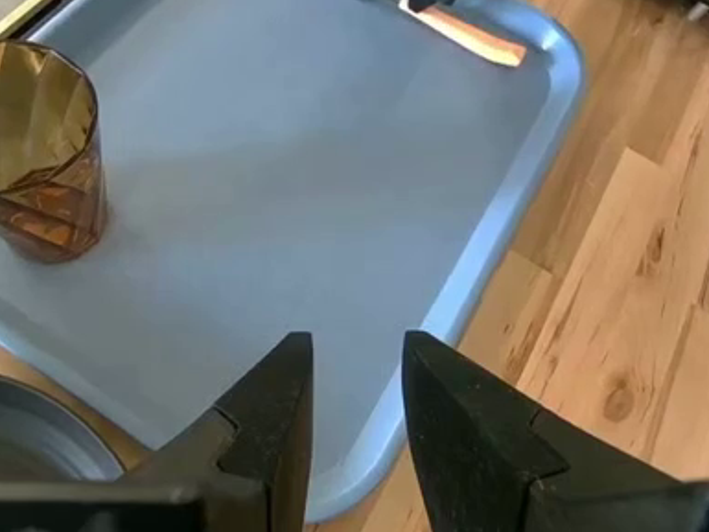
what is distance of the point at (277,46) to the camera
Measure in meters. 0.462 meters
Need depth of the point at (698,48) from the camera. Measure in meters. 0.568 meters
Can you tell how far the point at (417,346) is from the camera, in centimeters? 9.9 centimeters
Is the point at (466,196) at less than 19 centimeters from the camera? No
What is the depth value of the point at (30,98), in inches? 12.0 inches
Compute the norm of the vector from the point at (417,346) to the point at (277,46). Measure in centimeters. 41.4 centimeters
